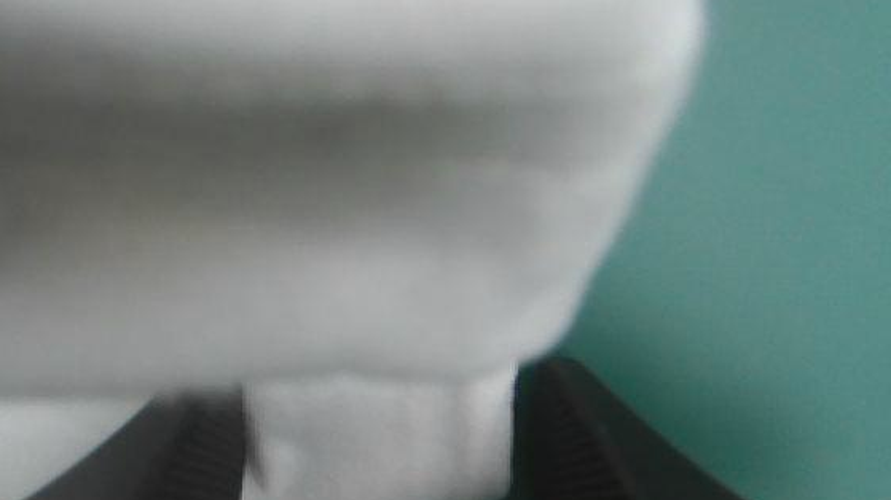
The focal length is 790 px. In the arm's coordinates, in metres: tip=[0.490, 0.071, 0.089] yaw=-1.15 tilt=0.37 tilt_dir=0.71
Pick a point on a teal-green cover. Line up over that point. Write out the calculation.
Teal-green cover: pixel (780, 179)
Where the gripper would land: (387, 411)
Gap right in the image ≈ 0.058 m
Gap up in the image ≈ 0.037 m
Image right, in the arm's axes = (cos(yaw), sin(yaw)) = (cos(-1.15), sin(-1.15)) = (0.408, -0.913)
Image up, in the arm's axes = (-sin(yaw), cos(yaw)) = (0.913, 0.408)
Move = gap right × image right + gap up × image up = 0.058 × (0.408, -0.913) + 0.037 × (0.913, 0.408) = (0.057, -0.038) m
Goal = tip + move = (0.490, 0.071) + (0.057, -0.038) = (0.547, 0.033) m
Distance to move = √(0.057² + (-0.038)²) = 0.069 m
Lined up before moving (within 0.02 m)? 0.069 ≥ 0.02, so no
